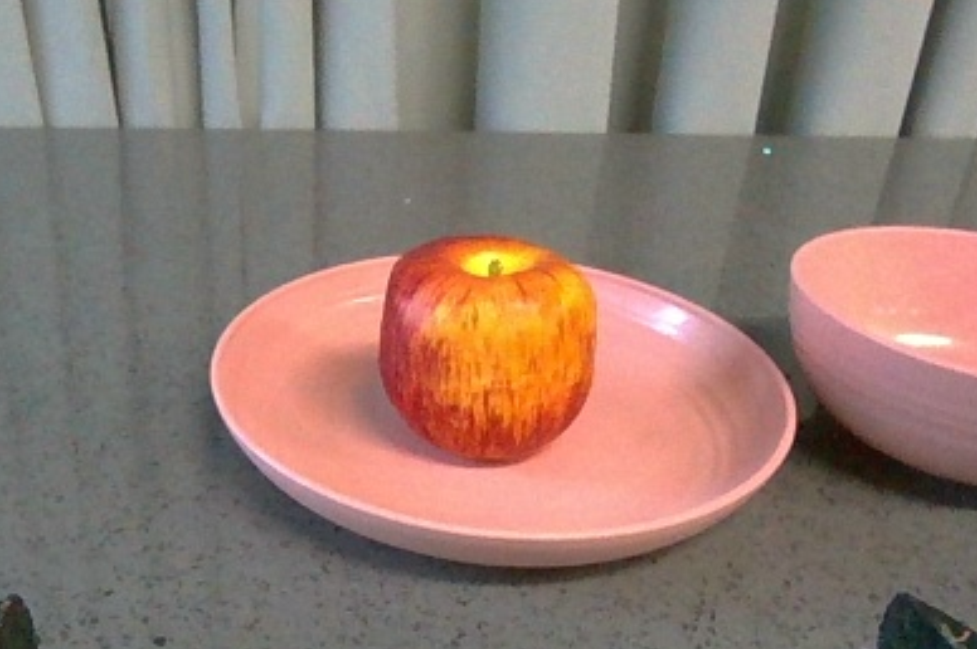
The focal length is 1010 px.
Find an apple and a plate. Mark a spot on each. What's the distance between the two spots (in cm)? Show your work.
Apple: at (487, 335), depth ~ 29.7 cm
Plate: at (683, 428), depth ~ 35.1 cm
Gap in the image plane ~ 8.2 cm
Depth gap = 35.1 - 29.7 = 5.4 cm
Distance = sqrt(gap in the image plane**2 + depth gap**2) = sqrt(8.2**2 + 5.4**2) = 9.8 cm
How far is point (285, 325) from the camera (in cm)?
38.3
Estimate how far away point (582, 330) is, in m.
0.309
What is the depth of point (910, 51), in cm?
69.3
